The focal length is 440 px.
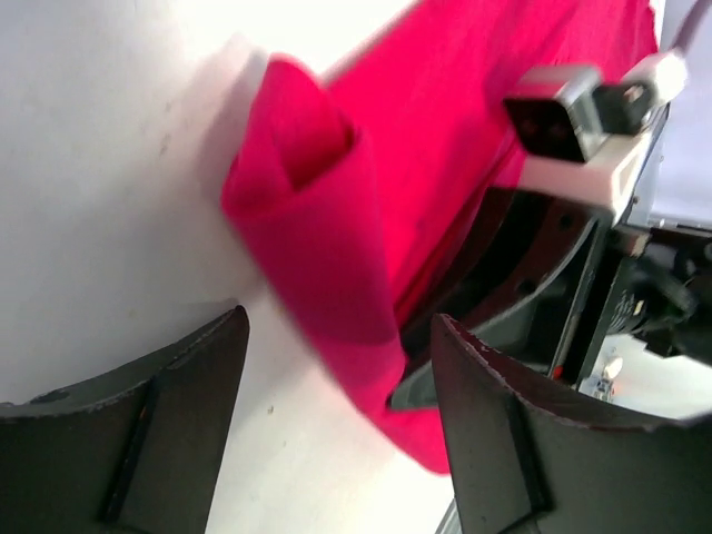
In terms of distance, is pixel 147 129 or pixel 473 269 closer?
pixel 147 129

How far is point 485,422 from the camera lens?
8.6 centimetres

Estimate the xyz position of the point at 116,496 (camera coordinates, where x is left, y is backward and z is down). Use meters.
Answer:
(0.039, -0.070, 0.037)

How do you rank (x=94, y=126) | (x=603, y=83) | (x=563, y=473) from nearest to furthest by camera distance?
1. (x=563, y=473)
2. (x=94, y=126)
3. (x=603, y=83)

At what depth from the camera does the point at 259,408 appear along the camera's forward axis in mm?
174

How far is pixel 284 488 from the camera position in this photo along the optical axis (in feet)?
0.657

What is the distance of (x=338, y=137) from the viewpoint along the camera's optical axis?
141mm

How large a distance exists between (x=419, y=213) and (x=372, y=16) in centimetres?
9.2

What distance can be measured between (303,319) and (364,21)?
11.2 cm

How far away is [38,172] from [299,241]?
0.218 feet

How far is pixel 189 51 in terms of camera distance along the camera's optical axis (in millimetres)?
115

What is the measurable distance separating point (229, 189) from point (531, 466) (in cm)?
10.4

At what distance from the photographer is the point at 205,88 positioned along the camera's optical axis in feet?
0.398

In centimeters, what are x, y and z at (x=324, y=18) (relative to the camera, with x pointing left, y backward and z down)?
(1.0, -14.5, -8.5)

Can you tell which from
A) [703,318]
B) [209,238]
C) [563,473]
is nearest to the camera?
[563,473]

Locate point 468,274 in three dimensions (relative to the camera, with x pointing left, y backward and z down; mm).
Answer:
(-57, -217, 2)

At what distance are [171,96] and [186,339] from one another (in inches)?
2.55

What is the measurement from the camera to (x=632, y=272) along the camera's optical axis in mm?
203

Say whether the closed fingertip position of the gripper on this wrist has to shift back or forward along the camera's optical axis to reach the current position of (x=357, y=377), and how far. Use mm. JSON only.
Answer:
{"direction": "forward", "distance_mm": 27}

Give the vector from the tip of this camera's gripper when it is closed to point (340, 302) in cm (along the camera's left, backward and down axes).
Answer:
(-0.1, -0.1, -0.7)

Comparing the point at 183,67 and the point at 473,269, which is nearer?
the point at 183,67

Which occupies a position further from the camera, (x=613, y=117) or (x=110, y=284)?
(x=613, y=117)

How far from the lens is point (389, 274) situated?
0.688 ft

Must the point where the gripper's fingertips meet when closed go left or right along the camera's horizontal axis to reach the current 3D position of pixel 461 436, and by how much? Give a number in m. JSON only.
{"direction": "right", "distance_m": 0.032}

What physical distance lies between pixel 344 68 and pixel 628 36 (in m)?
0.338

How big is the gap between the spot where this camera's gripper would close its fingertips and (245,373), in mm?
43

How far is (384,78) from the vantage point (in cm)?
17.0
